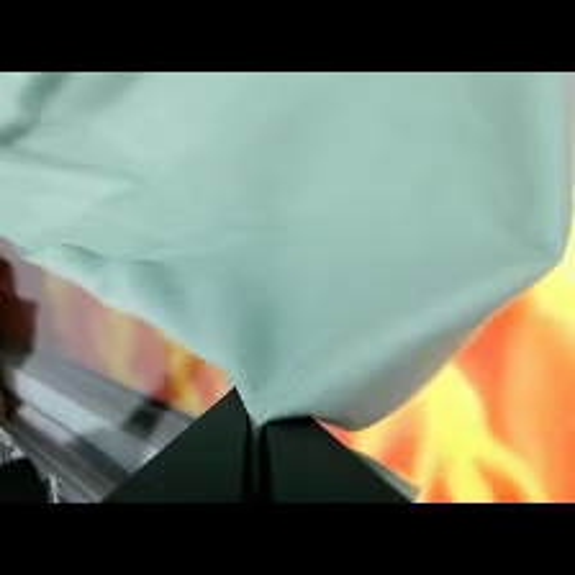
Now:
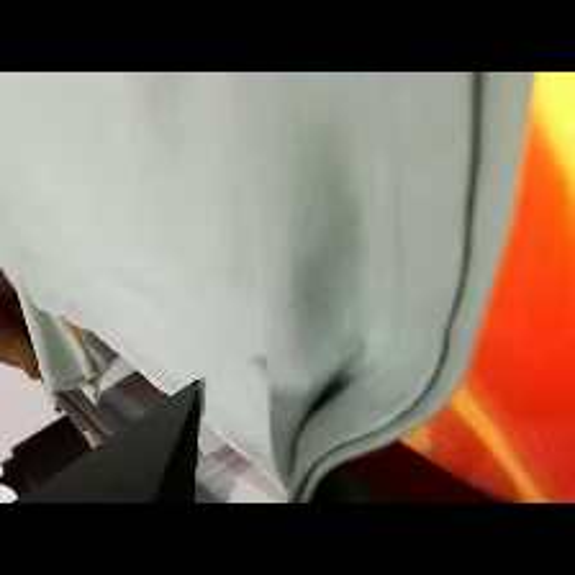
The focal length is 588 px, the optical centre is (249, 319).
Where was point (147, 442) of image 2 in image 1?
on the gripper
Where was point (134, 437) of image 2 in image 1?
on the gripper
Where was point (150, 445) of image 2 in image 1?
on the gripper
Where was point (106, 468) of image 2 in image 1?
on the gripper
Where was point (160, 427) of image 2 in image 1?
on the gripper
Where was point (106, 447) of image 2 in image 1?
on the gripper
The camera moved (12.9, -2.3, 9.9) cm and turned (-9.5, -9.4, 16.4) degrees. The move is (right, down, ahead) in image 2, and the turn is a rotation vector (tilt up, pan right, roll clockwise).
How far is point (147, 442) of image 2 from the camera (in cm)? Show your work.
Same point in image 1: it moves with the camera, so can't triangulate
Estimated depth ≈ 15.0 cm
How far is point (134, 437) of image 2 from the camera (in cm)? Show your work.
Same point in image 1: it moves with the camera, so can't triangulate
Estimated depth ≈ 15.5 cm
